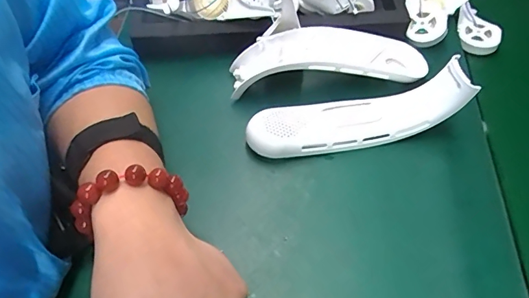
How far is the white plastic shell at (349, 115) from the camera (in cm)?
38.9
